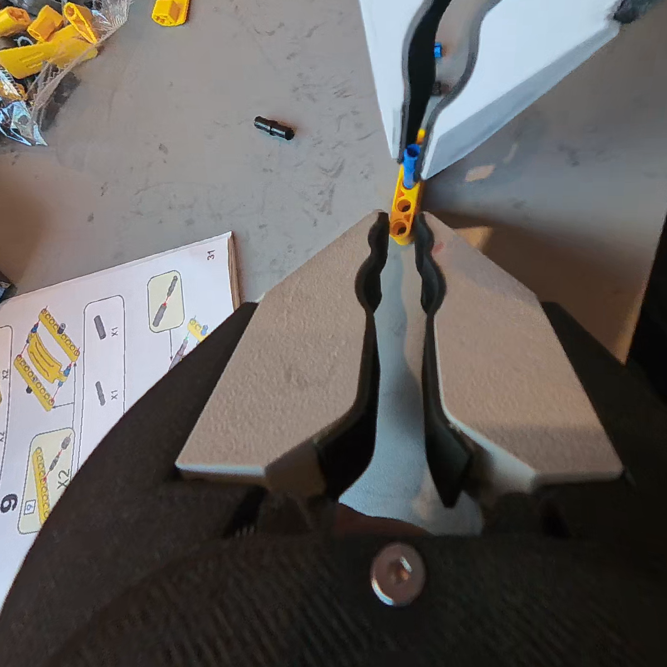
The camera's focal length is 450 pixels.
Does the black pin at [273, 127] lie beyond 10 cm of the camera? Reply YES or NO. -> YES.
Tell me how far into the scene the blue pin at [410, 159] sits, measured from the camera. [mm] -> Somewhere near 121 mm.
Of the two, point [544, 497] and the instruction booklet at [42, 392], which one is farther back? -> It would be the instruction booklet at [42, 392].
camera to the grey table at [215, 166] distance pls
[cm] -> Maybe 18 cm.
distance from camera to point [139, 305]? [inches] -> That's 7 in.
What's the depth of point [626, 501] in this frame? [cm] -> Point [626, 501] sits about 6 cm away.
